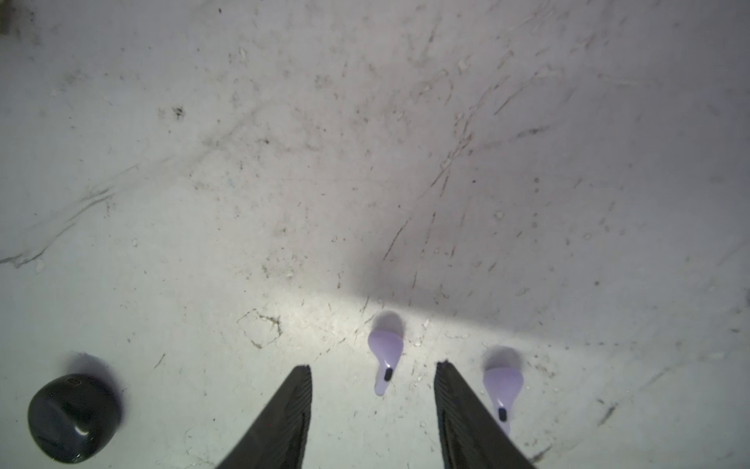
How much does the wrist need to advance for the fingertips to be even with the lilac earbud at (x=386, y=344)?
2.6cm
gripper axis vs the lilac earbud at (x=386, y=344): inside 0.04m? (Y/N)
Y
